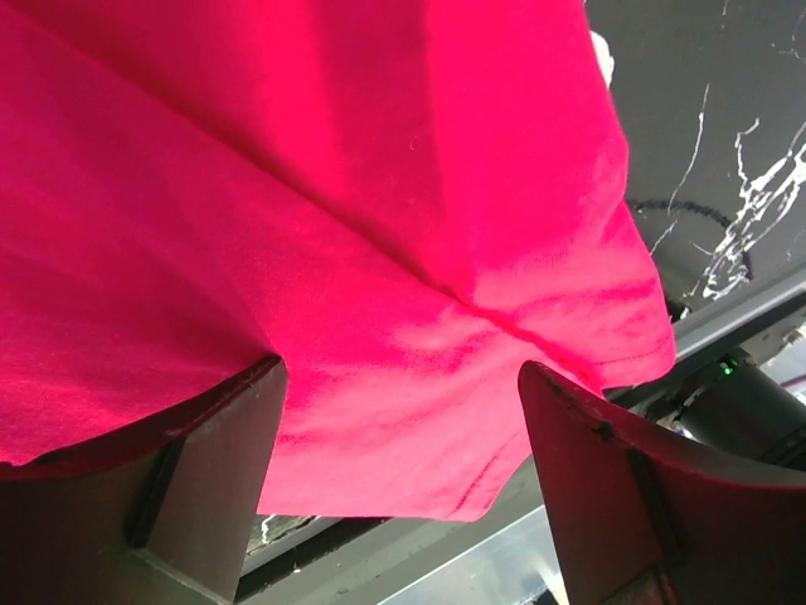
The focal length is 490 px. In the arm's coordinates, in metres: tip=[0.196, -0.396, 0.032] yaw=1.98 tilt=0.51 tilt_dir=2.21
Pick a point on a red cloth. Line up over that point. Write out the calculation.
Red cloth: pixel (370, 192)
Going straight down, the gripper lands at: (383, 347)
Offset right in the image: about 0.002 m
Offset up in the image: about 0.052 m
Image right, in the arm's axes = (cos(yaw), sin(yaw)) = (cos(1.98), sin(1.98)) = (-0.398, 0.917)
Image up, in the arm's axes = (-sin(yaw), cos(yaw)) = (-0.917, -0.398)
Move = offset right * image right + offset up * image up = 0.002 * (-0.398, 0.917) + 0.052 * (-0.917, -0.398) = (-0.048, -0.019) m
Target = tip + move = (0.196, -0.396) + (-0.048, -0.019) = (0.148, -0.415) m
Length of the move = sqrt((-0.048)^2 + (-0.019)^2) = 0.052 m
Lined up before the move (within 0.02 m)? 0.052 >= 0.02, so no
